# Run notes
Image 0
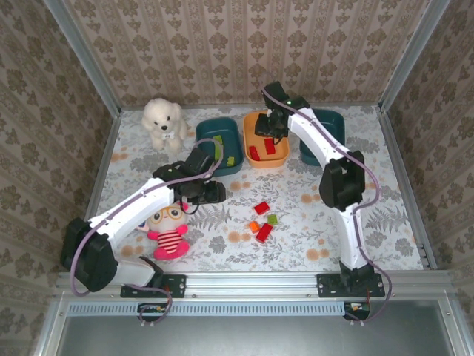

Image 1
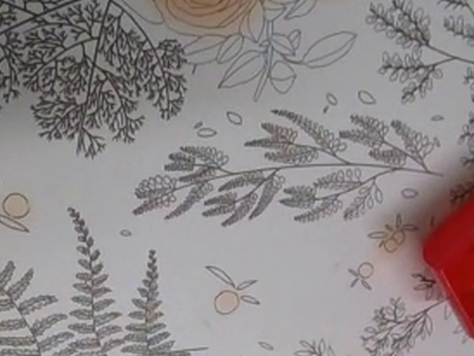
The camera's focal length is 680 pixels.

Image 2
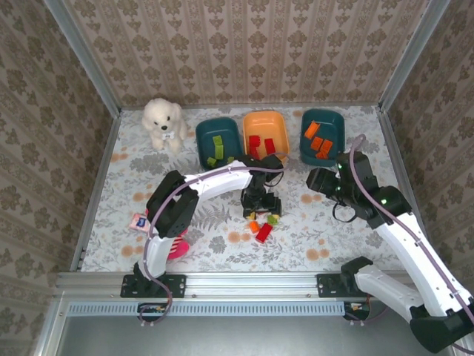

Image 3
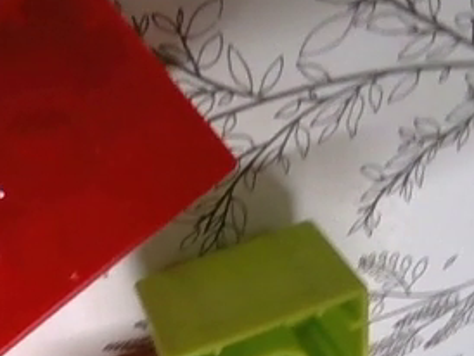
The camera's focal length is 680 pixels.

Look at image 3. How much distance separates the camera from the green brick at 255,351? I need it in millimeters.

About 102 mm

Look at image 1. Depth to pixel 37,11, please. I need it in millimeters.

About 188 mm

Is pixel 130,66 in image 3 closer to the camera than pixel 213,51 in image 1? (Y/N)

Y

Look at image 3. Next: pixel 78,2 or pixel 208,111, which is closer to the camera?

Pixel 78,2

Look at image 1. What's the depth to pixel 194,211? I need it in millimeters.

About 210 mm

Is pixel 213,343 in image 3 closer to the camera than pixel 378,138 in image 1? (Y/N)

Y

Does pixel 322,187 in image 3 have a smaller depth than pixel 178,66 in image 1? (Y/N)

Y

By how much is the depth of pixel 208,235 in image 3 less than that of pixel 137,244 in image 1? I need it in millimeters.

89 mm

